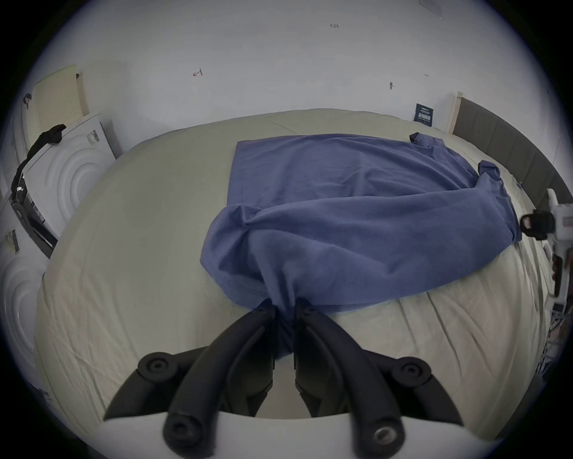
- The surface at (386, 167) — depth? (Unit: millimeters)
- About 224 millimeters.
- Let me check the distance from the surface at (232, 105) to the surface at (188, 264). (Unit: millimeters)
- Just about 816 millimeters.
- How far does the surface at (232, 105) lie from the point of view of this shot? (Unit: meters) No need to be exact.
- The depth is 0.64 meters.
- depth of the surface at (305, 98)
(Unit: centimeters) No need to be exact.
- The depth is 65 centimeters.
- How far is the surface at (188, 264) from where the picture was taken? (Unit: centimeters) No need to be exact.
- Looks like 15 centimeters.
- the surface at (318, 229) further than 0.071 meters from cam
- yes
